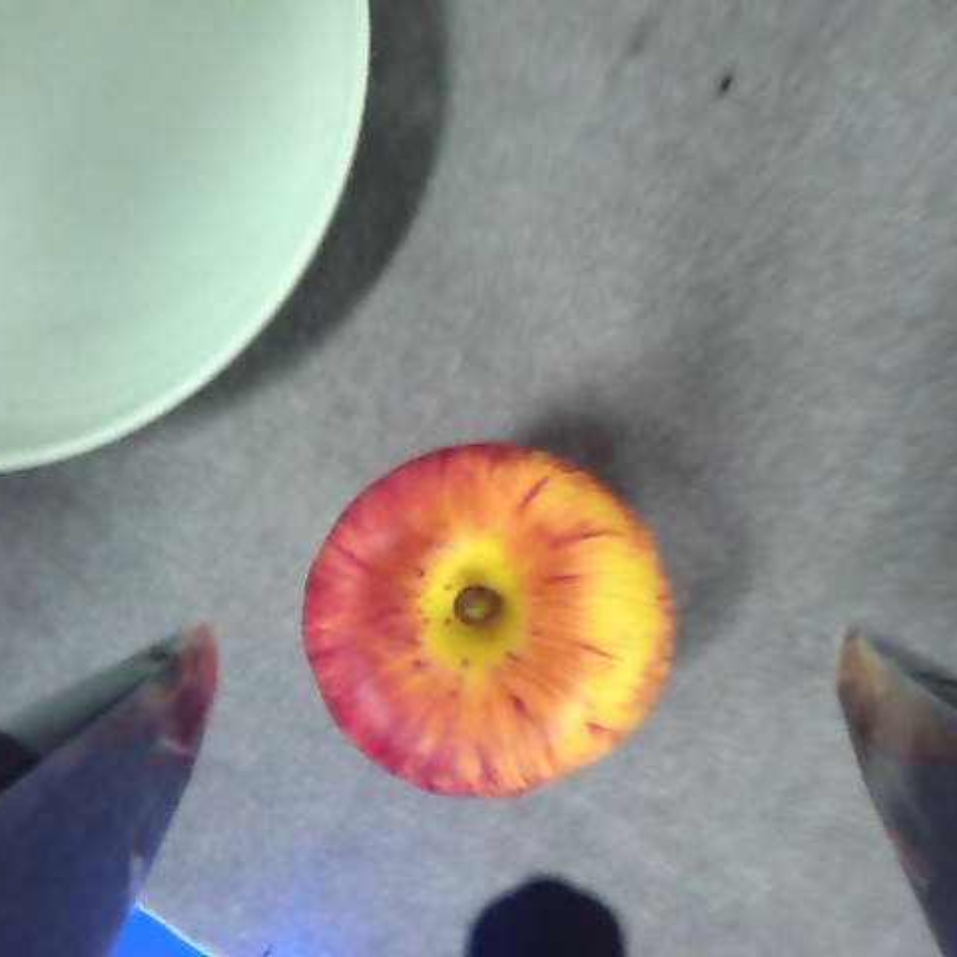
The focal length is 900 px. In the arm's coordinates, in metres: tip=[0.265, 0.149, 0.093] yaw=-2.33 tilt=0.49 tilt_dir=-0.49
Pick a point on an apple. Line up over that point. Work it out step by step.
Apple: at (487, 621)
Spot straight below the gripper: (548, 637)
Offset right in the picture: about -0.012 m
Offset up in the picture: about 0.002 m
Picture right, in the arm's axes = (cos(yaw), sin(yaw)) = (cos(-2.33), sin(-2.33)) = (-0.688, -0.725)
Picture up, in the arm's axes = (-sin(yaw), cos(yaw)) = (0.725, -0.688)
Move = offset right * picture right + offset up * picture up = -0.012 * (-0.688, -0.725) + 0.002 * (0.725, -0.688) = (0.010, 0.007) m
Target = tip + move = (0.265, 0.149) + (0.010, 0.007) = (0.275, 0.156) m
Distance to move = sqrt(0.010^2 + 0.007^2) = 0.012 m
Already lined up (within 0.02 m)? 0.012 < 0.02, so yes
